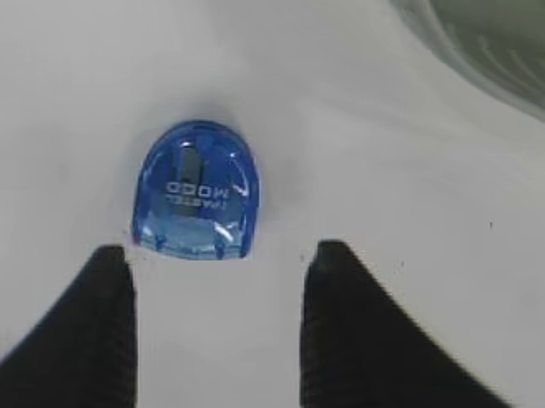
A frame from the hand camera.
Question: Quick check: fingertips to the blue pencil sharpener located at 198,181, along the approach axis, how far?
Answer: approx. 0.106 metres

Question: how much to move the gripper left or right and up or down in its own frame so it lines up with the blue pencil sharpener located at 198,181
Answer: left: 0.003 metres; down: 0.048 metres

